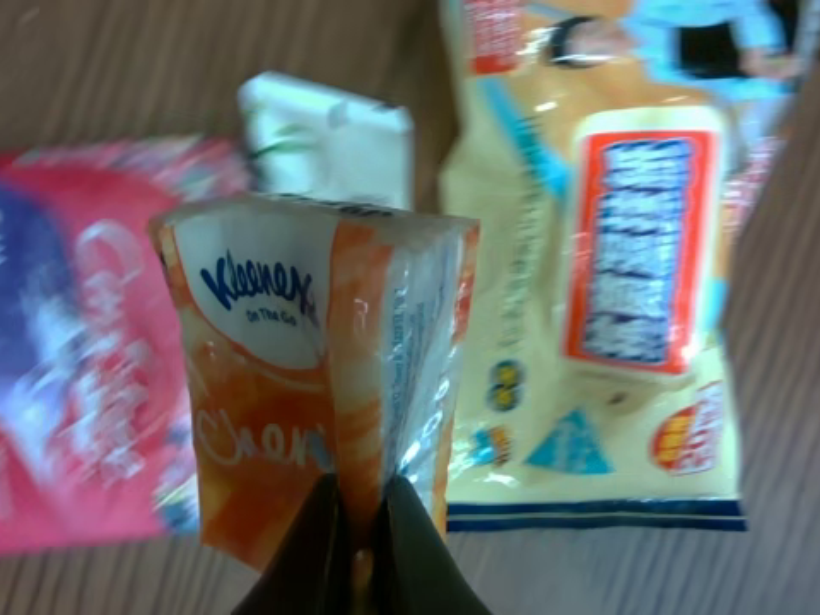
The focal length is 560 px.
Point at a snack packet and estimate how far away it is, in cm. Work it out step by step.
Position in the image: (35, 323)
Edge pixels: (56, 149), (103, 541)
Size in pixels = sqrt((103 - 56)^2 + (541 - 149)^2) = 395 px
Real size: about 12.7 cm
Depth = focal length * real size / size in pixels = 560 * 12.7 / 395 = 18.0 cm
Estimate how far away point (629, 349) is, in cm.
20.3
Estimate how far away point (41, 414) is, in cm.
17.4
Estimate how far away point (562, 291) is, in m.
0.210
